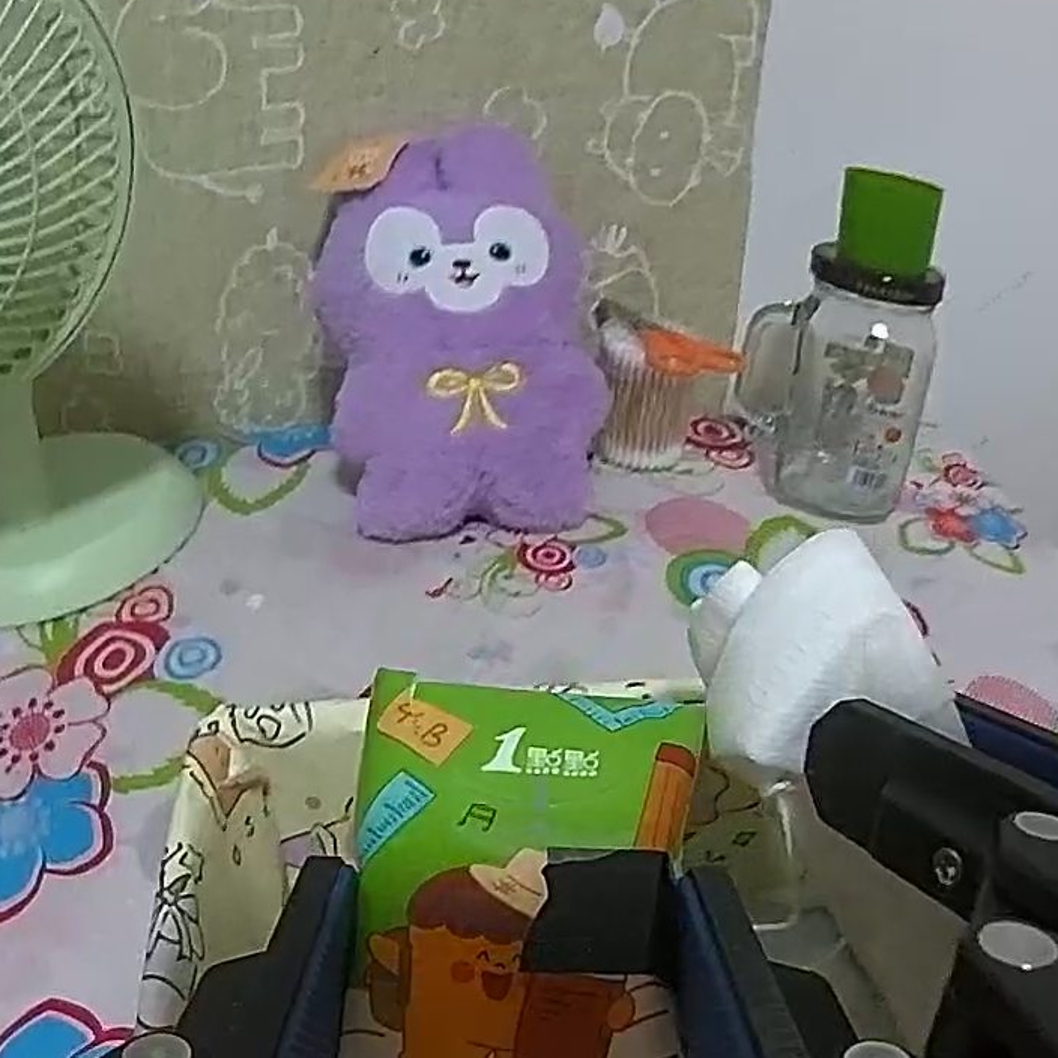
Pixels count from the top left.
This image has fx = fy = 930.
**An arrow drawn on the photo from the cotton swab cup to the green lid points which way horizontally, right or left?**
Right

**Going sideways from the left border of the picture to the green lid, would the path cross the purple plush toy's horizontal position?**
Yes

**If fog creeps into the image from the bottom edge, which of the cotton swab cup or the green tissue pack is swallowed first?**
The green tissue pack

**If the pale yellow fabric bin seen at (196, 885) were slid sideways to the farther side edge of the photo, which edge would it reach, left or right?**
Right

**Picture this frame reflected across its vertical center line. On which side of the purple plush toy, left or right, does the cotton swab cup land?**
Left

